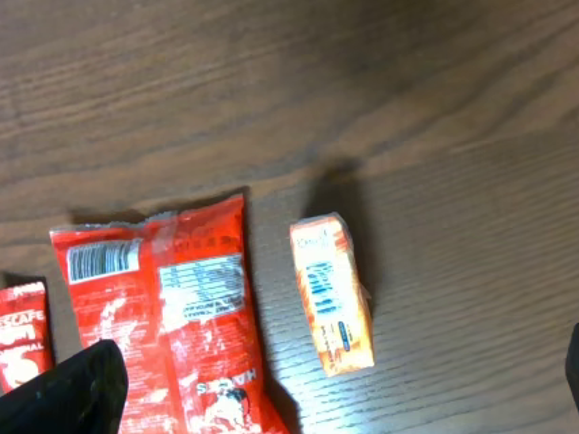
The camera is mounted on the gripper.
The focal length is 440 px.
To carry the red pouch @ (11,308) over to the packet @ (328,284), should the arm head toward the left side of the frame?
No.

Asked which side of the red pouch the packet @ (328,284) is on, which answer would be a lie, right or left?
Left.

